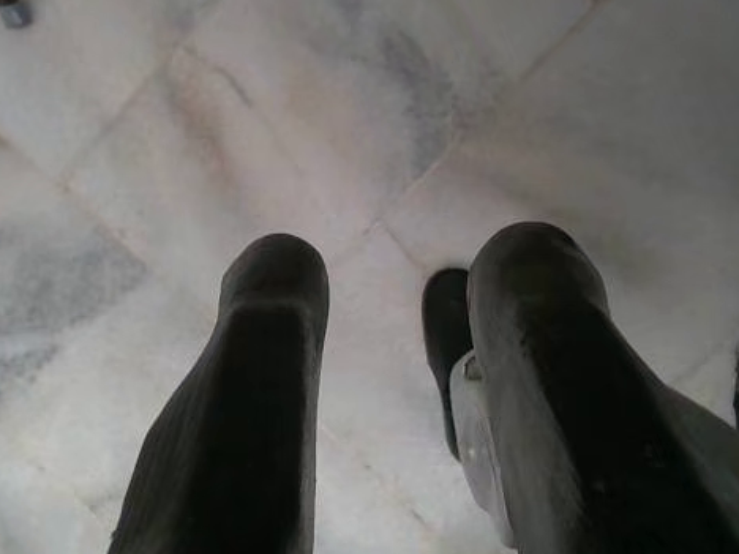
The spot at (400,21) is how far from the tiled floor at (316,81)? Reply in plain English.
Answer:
9.5 cm
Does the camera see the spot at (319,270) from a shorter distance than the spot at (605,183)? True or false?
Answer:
True.
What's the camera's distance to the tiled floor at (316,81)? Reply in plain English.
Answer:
Looks like 59.3 cm.
